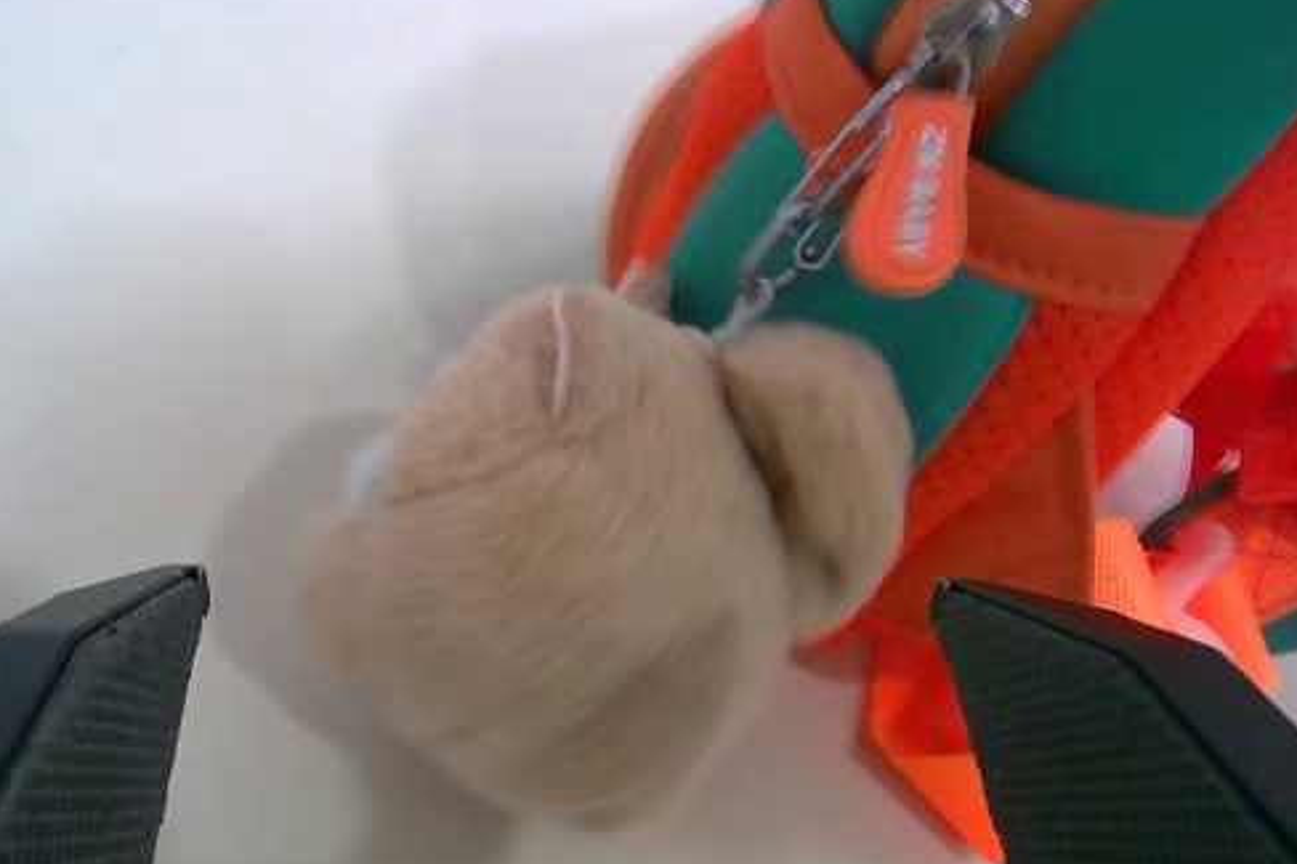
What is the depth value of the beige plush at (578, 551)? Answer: 0.121 metres
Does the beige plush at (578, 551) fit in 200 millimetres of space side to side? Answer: yes
